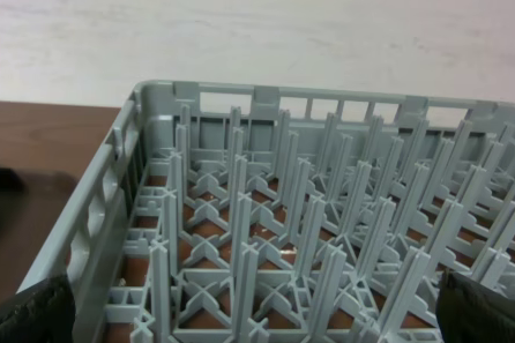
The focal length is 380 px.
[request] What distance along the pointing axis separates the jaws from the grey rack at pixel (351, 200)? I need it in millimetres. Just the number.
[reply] 234
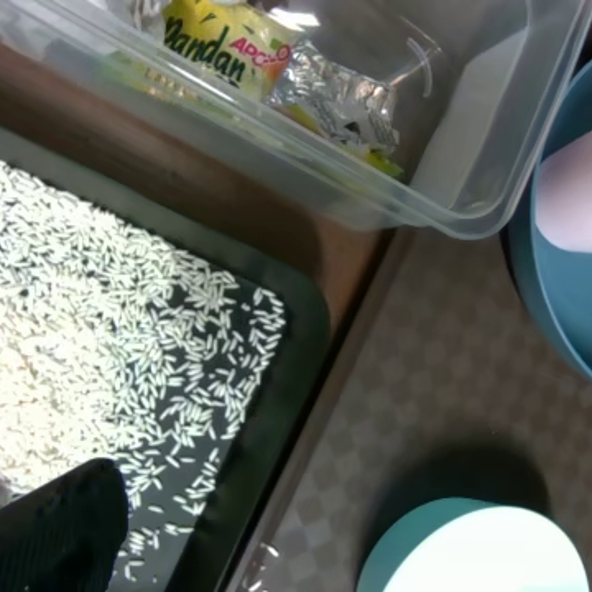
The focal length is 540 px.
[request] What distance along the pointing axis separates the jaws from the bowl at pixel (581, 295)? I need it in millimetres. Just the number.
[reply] 213
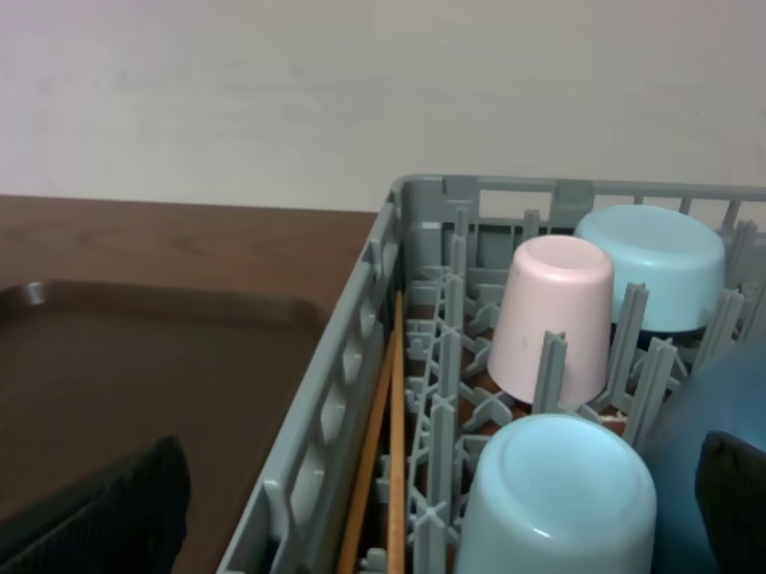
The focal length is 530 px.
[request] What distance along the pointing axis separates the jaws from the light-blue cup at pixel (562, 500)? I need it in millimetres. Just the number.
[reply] 46
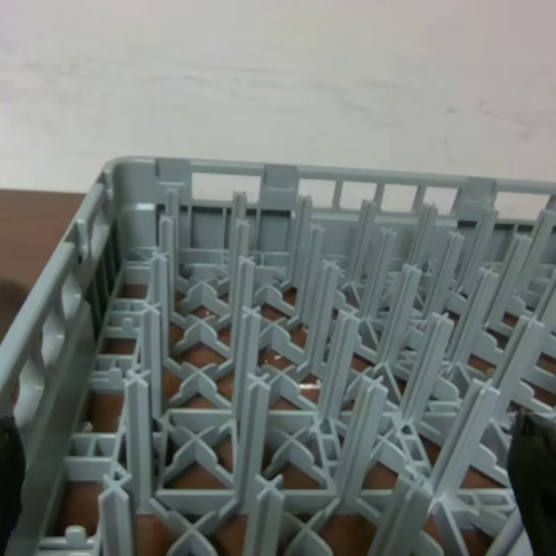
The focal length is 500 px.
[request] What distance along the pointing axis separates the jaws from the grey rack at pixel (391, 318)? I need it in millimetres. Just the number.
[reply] 235
